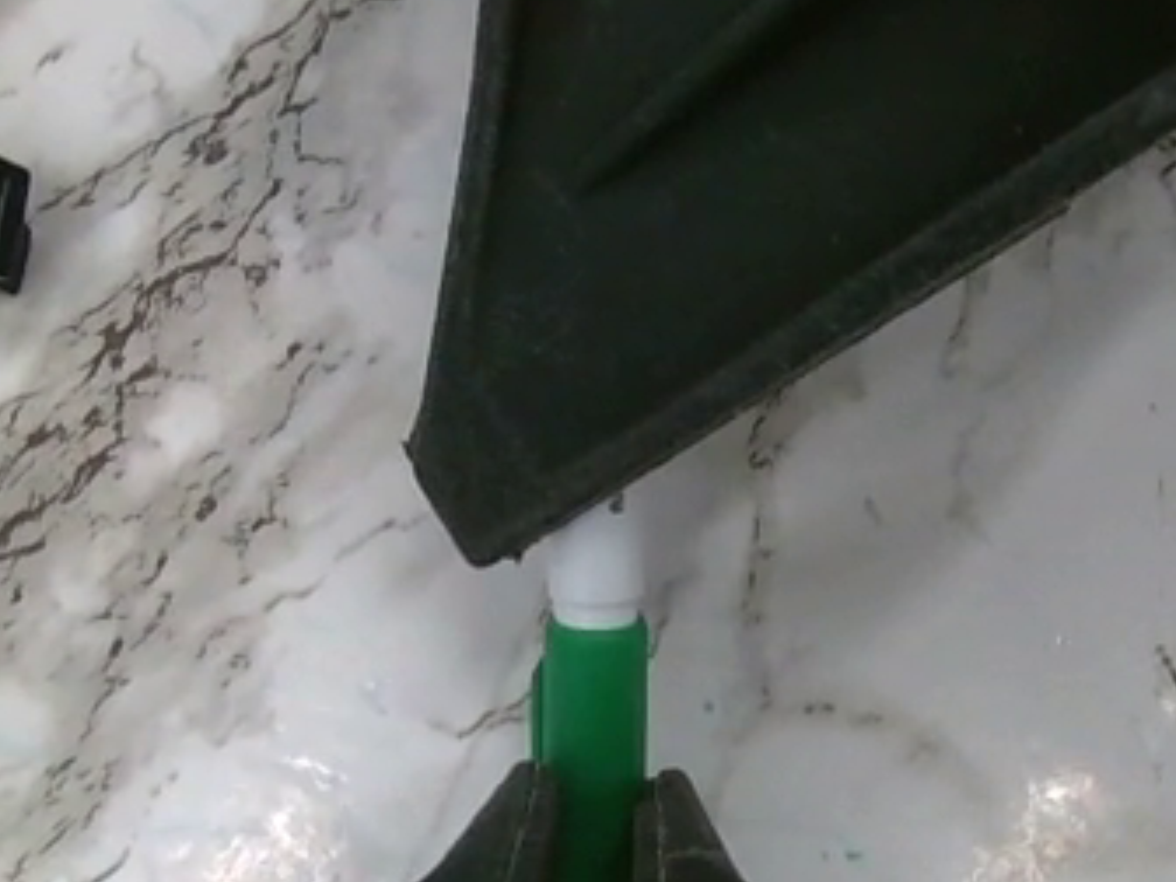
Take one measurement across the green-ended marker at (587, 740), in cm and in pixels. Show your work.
Physical size ≈ 1.2 cm
Edges: (532, 739), (644, 742)
Size in pixels = sqrt((644 - 532)^2 + (742 - 739)^2) = 112 px
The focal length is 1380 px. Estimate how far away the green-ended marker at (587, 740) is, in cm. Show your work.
Depth = focal length * physical size / size in pixels = 1380 * 1.2 / 112 = 14.8 cm
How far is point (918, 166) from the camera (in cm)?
10.4
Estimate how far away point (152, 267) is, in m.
0.166
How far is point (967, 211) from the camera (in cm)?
9.8
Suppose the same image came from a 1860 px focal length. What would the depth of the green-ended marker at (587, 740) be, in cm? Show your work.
Depth = focal length * physical size / size in pixels = 1860 * 1.2 / 112 = 19.9 cm
